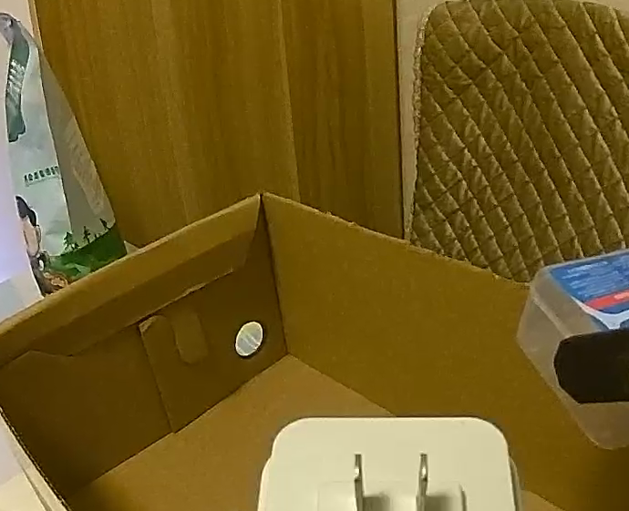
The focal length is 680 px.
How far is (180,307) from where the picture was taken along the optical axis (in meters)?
0.412

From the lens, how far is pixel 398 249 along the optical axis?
35.6cm

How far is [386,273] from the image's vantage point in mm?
372

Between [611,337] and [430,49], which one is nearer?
[611,337]

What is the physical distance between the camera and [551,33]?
2.310ft

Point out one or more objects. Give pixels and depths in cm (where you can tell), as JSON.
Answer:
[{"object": "floss box", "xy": [627, 311]}, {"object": "open cardboard box", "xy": [189, 383], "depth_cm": 43.3}]

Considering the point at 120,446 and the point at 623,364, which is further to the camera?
the point at 120,446

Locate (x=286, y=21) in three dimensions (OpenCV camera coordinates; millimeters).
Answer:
(-40, -294, 817)

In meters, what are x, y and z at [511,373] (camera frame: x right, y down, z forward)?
(0.099, 0.058, 0.327)

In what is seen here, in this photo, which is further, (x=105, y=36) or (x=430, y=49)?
(x=430, y=49)

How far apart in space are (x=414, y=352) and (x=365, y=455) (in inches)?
9.61

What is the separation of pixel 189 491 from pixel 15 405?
0.384 ft

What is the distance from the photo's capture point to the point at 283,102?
85.8cm

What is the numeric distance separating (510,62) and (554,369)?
0.658 meters

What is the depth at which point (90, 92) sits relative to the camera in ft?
2.238

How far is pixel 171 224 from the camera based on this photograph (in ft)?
2.635

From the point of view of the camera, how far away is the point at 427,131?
0.876m

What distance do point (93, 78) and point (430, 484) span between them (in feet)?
2.131
